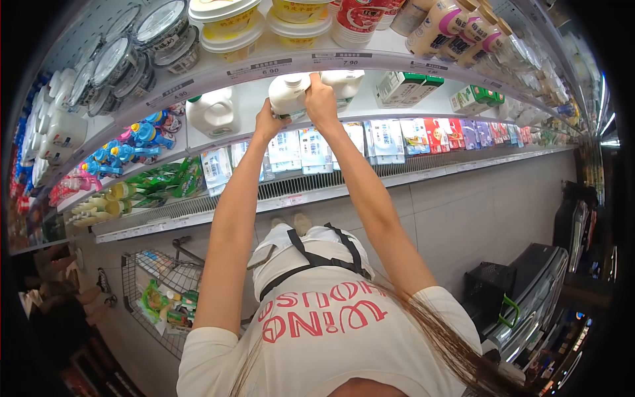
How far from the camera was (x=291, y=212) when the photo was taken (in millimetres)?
1350

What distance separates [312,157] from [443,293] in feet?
2.246

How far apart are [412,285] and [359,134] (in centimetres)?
64.7

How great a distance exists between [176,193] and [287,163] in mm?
488

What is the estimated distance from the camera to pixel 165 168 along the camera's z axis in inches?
29.06

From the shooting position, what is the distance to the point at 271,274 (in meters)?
0.423

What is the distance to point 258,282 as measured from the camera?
1.447 ft

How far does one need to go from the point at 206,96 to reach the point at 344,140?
31.7cm

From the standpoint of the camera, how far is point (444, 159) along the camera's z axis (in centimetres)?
106.4

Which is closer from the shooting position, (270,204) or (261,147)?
(261,147)

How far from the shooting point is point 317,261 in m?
0.401

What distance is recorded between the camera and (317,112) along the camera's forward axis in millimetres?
374

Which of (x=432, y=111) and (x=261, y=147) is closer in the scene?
(x=261, y=147)

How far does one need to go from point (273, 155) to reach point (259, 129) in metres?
0.365

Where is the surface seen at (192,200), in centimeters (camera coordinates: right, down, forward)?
(-61.0, 0.1, 86.2)

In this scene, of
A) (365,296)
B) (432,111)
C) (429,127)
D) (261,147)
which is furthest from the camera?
(429,127)

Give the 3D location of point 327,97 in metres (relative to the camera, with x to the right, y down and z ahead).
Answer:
(0.022, -0.204, 0.371)

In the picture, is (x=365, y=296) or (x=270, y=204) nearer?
(x=365, y=296)

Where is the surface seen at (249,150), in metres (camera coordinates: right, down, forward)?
(-0.140, -0.102, 0.402)

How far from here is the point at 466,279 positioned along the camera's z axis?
1615 mm

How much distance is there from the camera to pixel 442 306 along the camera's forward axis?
200 mm

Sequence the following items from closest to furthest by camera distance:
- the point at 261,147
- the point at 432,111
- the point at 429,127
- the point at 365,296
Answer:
the point at 365,296 → the point at 261,147 → the point at 432,111 → the point at 429,127

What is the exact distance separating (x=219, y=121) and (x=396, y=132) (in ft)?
2.039
